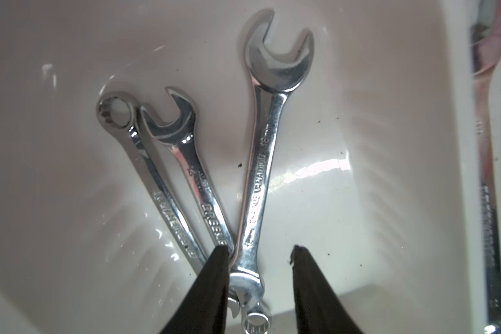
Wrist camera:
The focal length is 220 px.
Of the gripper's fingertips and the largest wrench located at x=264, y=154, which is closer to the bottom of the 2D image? The gripper's fingertips are nearer the bottom of the 2D image than the largest wrench located at x=264, y=154.
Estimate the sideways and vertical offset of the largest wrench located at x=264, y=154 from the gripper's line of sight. Correction is 0.3 centimeters to the right and 2.1 centimeters up.
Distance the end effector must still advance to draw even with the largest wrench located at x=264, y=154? Roughly 4.9 centimeters.
